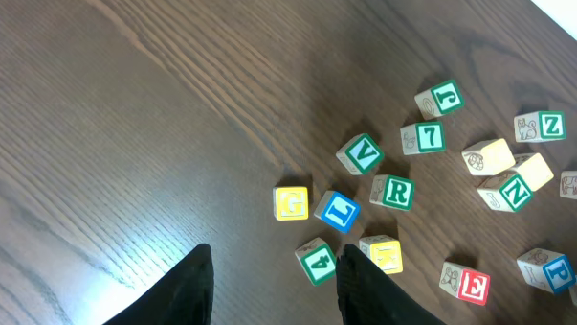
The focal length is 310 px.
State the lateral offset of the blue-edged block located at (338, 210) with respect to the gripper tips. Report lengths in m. 0.062 metres right
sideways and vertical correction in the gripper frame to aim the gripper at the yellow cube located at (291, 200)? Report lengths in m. 0.017 metres right, 0.096 metres down
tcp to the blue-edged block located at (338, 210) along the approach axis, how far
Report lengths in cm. 17.0 centimetres
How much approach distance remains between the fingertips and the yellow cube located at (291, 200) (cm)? 17.1 centimetres
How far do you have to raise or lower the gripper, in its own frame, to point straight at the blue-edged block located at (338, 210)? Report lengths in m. 0.106 metres down
